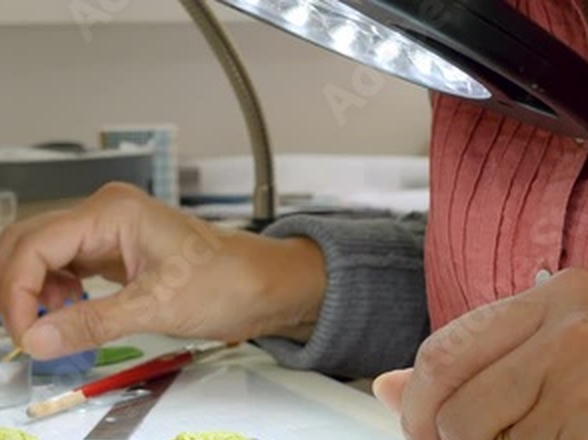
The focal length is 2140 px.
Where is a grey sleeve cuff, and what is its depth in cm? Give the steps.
Location: (361, 295)
Edge pixels: (345, 377), (377, 219)
Apparent size = √((377 − 345)² + (377 − 219)²) = 161 px
True size ≈ 8.4 cm
Distance from the camera = focal length × true size / apparent size = 2140 × 8.4 / 161 = 111.7 cm
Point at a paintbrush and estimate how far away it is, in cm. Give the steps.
Location: (125, 379)
Edge pixels: (27, 415), (237, 345)
Apparent size = √((237 − 27)² + (415 − 345)²) = 221 px
True size ≈ 10.9 cm
Distance from the camera = focal length × true size / apparent size = 2140 × 10.9 / 221 = 105.5 cm
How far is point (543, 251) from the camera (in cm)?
96.6
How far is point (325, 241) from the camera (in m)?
1.117
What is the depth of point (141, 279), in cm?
107.0
